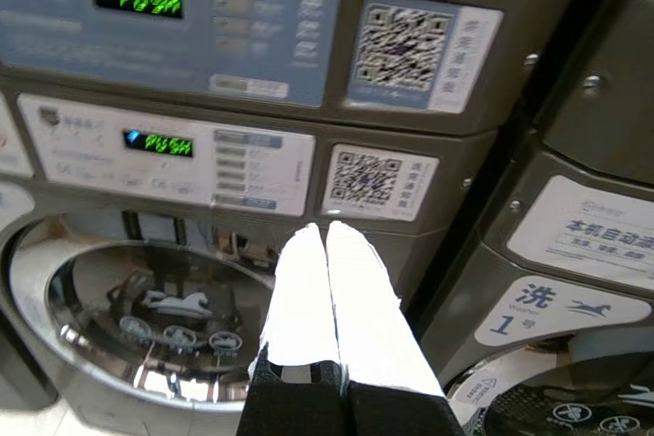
> the QR label at (x=380, y=178), width
Measure in mm. No need to be exact.
about 100 millimeters
> How far is it from the QR code sticker at (x=402, y=33) over to the QR label at (x=380, y=178) in mm? No need to be exact.
about 146 millimeters
